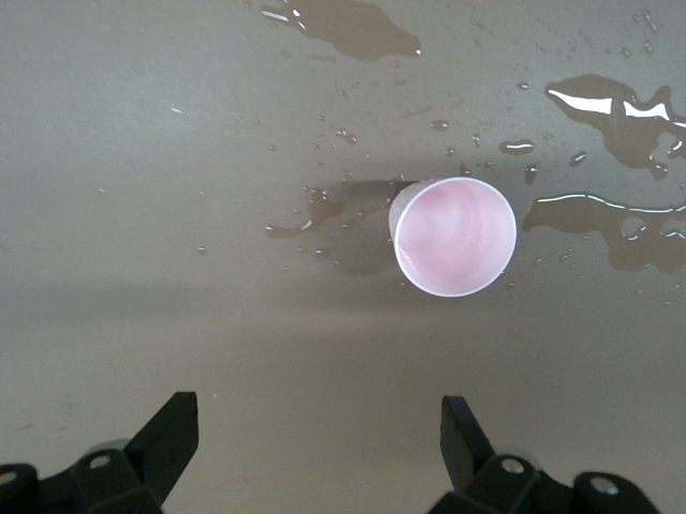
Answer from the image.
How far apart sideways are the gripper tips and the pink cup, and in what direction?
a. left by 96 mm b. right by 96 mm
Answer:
b
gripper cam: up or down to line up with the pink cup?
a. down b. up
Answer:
b
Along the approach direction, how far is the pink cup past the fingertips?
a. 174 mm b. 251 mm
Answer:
a
